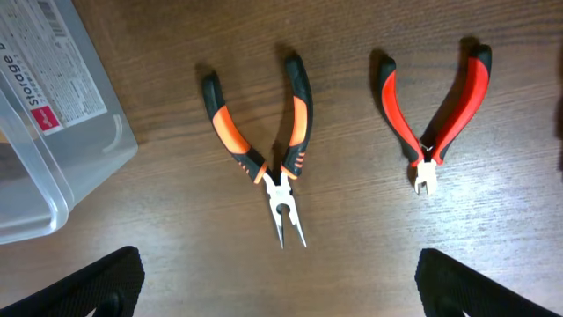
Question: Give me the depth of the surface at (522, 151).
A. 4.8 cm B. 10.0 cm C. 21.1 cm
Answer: C.

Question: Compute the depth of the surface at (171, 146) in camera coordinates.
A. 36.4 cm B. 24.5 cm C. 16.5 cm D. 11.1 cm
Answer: B.

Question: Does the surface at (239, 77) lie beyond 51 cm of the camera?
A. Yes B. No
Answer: B.

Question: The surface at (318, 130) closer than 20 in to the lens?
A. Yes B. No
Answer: A.

